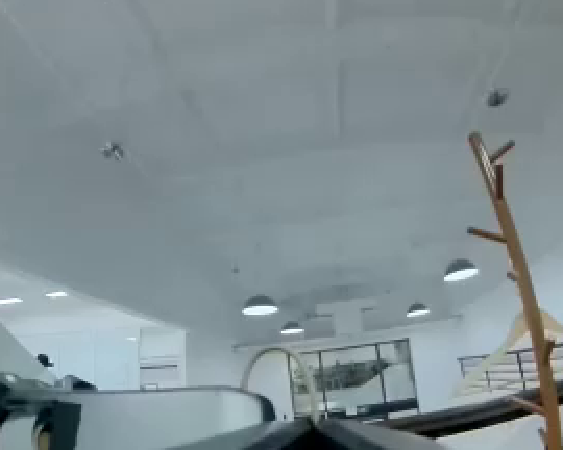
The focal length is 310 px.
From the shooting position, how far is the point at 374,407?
19.132 feet

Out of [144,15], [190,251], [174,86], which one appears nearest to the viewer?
[144,15]

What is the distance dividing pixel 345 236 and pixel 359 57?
113.50 inches

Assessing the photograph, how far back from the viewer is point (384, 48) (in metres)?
2.465

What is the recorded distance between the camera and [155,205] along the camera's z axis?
404.9cm

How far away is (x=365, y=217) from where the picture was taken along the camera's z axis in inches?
177.29

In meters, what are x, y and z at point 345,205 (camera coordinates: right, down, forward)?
(0.889, -0.288, 4.370)

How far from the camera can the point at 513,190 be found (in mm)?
4040

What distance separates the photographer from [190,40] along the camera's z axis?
2.353m

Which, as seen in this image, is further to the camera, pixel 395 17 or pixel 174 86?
pixel 174 86

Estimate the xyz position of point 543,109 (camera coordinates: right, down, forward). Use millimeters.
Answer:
(2923, -1425, 2823)

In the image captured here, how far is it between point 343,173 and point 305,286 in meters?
2.893

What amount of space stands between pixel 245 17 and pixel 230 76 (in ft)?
1.846

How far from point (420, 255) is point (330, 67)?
157.33 inches

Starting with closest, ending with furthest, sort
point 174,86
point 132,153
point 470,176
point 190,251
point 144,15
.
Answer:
point 144,15 → point 174,86 → point 132,153 → point 470,176 → point 190,251

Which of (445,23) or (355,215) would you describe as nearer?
(445,23)

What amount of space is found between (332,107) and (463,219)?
3.087 meters

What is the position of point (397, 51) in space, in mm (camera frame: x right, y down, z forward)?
(958, -1534, 2469)

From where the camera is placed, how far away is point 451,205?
4.363 metres

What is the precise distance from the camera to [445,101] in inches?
115.22

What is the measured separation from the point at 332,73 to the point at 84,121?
2395 millimetres

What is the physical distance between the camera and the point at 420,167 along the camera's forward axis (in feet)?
12.401

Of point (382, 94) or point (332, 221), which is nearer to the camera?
point (382, 94)
